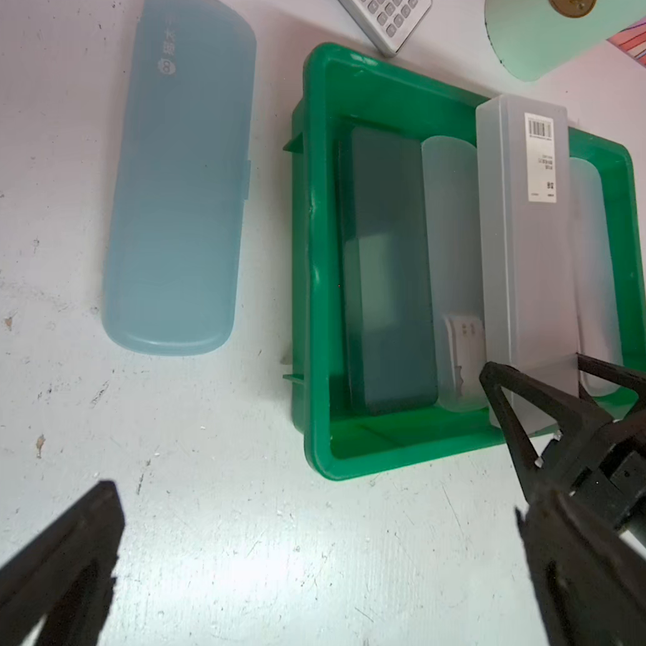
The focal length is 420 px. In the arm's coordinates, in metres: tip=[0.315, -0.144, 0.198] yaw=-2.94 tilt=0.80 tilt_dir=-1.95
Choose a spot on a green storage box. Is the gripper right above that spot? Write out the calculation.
Green storage box: pixel (317, 289)
Where the gripper would land: (173, 407)
Gap right in the image ≈ 0.064 m
Gap up in the image ≈ 0.063 m
Image right, in the arm's axes = (cos(yaw), sin(yaw)) = (cos(-2.94), sin(-2.94)) = (-0.980, -0.200)
Image up, in the arm's axes = (-sin(yaw), cos(yaw)) = (0.200, -0.980)
Move = gap right × image right + gap up × image up = 0.064 × (-0.980, -0.200) + 0.063 × (0.200, -0.980) = (-0.050, -0.075) m
Target = tip + move = (0.315, -0.144) + (-0.050, -0.075) = (0.265, -0.219) m
Distance to move = √((-0.050)² + (-0.075)²) = 0.090 m
Lined up (within 0.02 m)? 0.090 ≥ 0.02, so no
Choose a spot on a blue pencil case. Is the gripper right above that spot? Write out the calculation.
Blue pencil case: pixel (175, 193)
Where the gripper would land: (173, 407)
Gap right in the image ≈ -0.009 m
Gap up in the image ≈ 0.119 m
Image right, in the arm's axes = (cos(yaw), sin(yaw)) = (cos(-2.94), sin(-2.94)) = (-0.980, -0.200)
Image up, in the arm's axes = (-sin(yaw), cos(yaw)) = (0.200, -0.980)
Move = gap right × image right + gap up × image up = -0.009 × (-0.980, -0.200) + 0.119 × (0.200, -0.980) = (0.033, -0.115) m
Target = tip + move = (0.315, -0.144) + (0.033, -0.115) = (0.348, -0.259) m
Distance to move = √(0.033² + (-0.115)²) = 0.120 m
Lined up (within 0.02 m)? 0.120 ≥ 0.02, so no
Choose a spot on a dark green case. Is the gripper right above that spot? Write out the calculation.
Dark green case: pixel (383, 277)
Where the gripper would land: (173, 407)
Gap right in the image ≈ 0.138 m
Gap up in the image ≈ 0.079 m
Image right, in the arm's axes = (cos(yaw), sin(yaw)) = (cos(-2.94), sin(-2.94)) = (-0.980, -0.200)
Image up, in the arm's axes = (-sin(yaw), cos(yaw)) = (0.200, -0.980)
Move = gap right × image right + gap up × image up = 0.138 × (-0.980, -0.200) + 0.079 × (0.200, -0.980) = (-0.119, -0.105) m
Target = tip + move = (0.315, -0.144) + (-0.119, -0.105) = (0.196, -0.249) m
Distance to move = √((-0.119)² + (-0.105)²) = 0.159 m
Lined up (within 0.02 m)? 0.159 ≥ 0.02, so no
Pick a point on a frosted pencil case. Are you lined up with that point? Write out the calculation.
Frosted pencil case: pixel (525, 238)
Where the gripper would land: (173, 407)
Gap right in the image ≈ 0.214 m
Gap up in the image ≈ 0.102 m
Image right, in the arm's axes = (cos(yaw), sin(yaw)) = (cos(-2.94), sin(-2.94)) = (-0.980, -0.200)
Image up, in the arm's axes = (-sin(yaw), cos(yaw)) = (0.200, -0.980)
Move = gap right × image right + gap up × image up = 0.214 × (-0.980, -0.200) + 0.102 × (0.200, -0.980) = (-0.189, -0.143) m
Target = tip + move = (0.315, -0.144) + (-0.189, -0.143) = (0.126, -0.287) m
Distance to move = √((-0.189)² + (-0.143)²) = 0.237 m
Lined up (within 0.02 m)? 0.237 ≥ 0.02, so no
